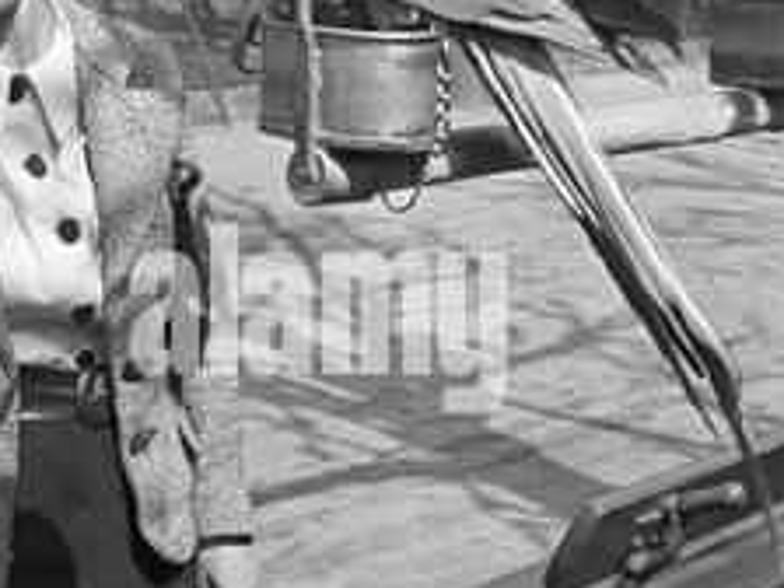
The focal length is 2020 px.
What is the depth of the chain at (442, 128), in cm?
276.1
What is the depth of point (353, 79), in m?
2.641
